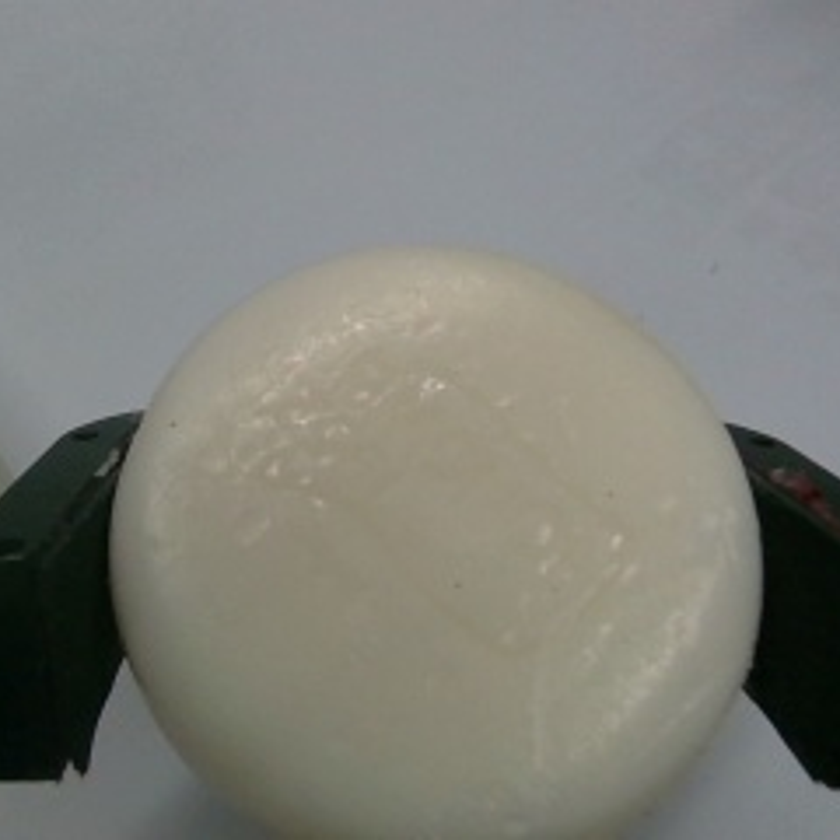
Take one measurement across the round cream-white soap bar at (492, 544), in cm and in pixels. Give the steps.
Physical span ≈ 6.0 cm
Endpoints: (113, 544), (757, 544)
Apparent span = 757 − 113 = 644 px
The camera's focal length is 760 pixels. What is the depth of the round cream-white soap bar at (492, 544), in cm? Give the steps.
Depth = focal length × physical span / apparent span = 760 × 6.0 / 644 = 7.1 cm
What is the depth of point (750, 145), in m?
0.204
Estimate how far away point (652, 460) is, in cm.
7.0
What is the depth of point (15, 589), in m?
0.065
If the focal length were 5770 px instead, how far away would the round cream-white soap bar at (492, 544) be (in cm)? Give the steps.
Depth = focal length × physical span / apparent span = 5770 × 6.0 / 644 = 53.8 cm
